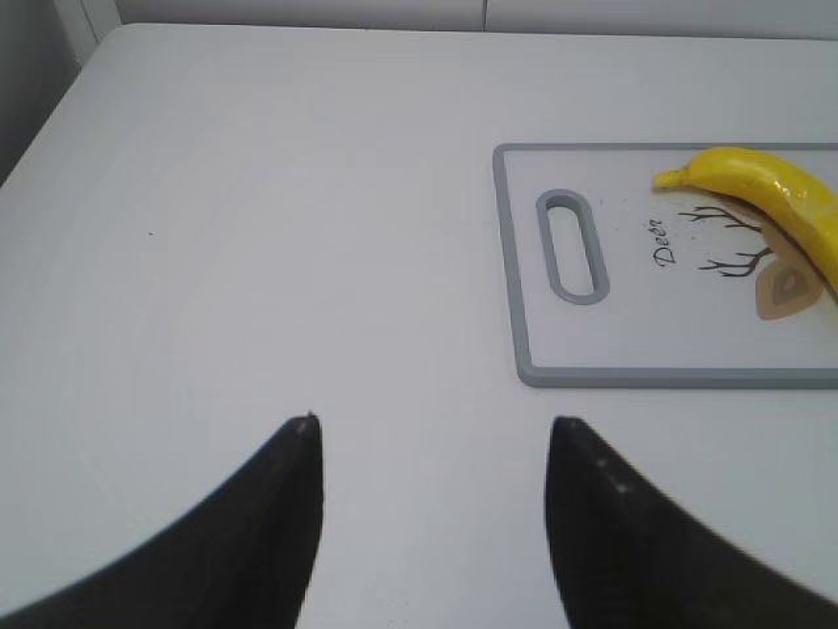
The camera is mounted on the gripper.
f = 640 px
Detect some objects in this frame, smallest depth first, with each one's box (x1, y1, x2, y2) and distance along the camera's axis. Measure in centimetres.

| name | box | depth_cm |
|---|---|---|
| gray cutting board | [494, 144, 838, 388] | 43.6 |
| yellow banana | [653, 147, 838, 291] | 44.6 |

